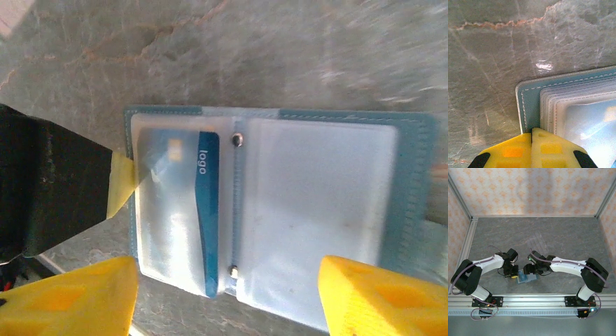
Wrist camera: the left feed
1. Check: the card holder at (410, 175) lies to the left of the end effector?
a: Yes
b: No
b
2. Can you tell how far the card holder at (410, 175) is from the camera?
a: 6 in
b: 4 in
b
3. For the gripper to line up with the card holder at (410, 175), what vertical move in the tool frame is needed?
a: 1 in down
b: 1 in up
b
